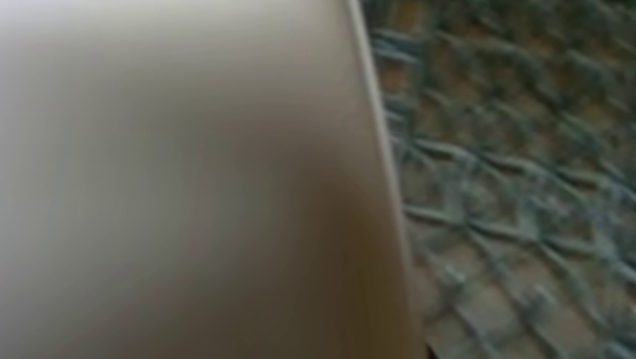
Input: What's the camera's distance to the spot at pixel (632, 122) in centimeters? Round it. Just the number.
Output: 48
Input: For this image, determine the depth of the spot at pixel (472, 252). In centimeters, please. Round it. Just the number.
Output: 48
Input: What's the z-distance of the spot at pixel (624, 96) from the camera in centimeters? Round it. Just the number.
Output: 49
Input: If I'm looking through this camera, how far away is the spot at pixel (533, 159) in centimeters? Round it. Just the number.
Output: 49
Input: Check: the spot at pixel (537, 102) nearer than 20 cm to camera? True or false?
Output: false
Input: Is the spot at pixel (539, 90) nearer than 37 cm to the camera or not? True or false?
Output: false
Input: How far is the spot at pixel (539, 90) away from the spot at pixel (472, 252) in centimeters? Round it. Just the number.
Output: 14
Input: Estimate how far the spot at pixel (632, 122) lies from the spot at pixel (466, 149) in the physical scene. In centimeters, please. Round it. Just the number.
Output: 12
